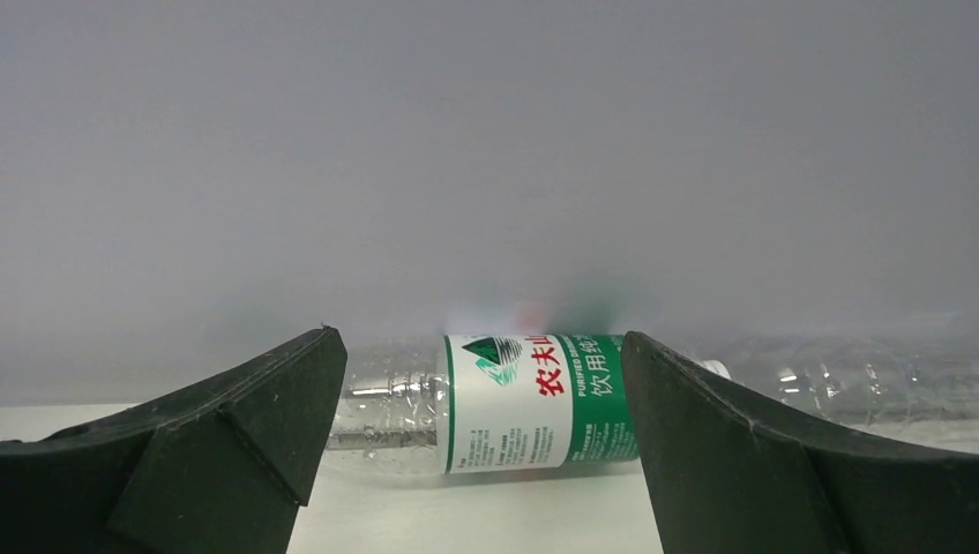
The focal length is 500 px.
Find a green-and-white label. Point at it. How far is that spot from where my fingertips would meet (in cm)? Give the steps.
Where the fingertips would meet: pixel (480, 338), depth ≈ 14.9 cm
Green-and-white label: pixel (538, 409), depth ≈ 21.7 cm
Ahead = object depth − fingertip depth = 21.7 − 14.9 = 6.8 cm
Right of the fingertips ≈ 2.3 cm
Down from the fingertips ≈ 3.8 cm
Total distance = √(ahead² + right² + down²) = √(6.8² + 2.3² + 3.8²) = 8.1 cm
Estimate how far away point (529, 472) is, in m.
0.256
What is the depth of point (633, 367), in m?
0.136
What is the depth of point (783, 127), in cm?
18.4
